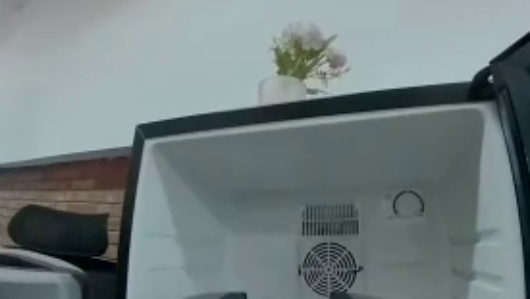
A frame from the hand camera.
how far away is the small plant from the camera in this shot
[m]

about 0.547 metres

how wide would u say the small plant is
[m]

about 0.133 metres

